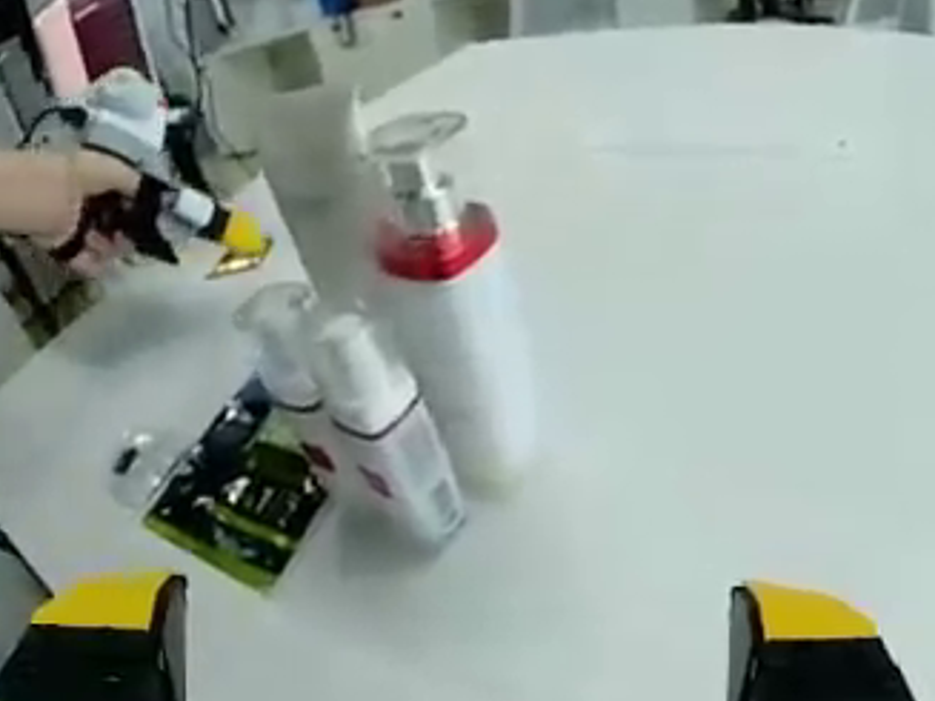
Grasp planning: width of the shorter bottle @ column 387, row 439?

Best guess: 0.035 m.

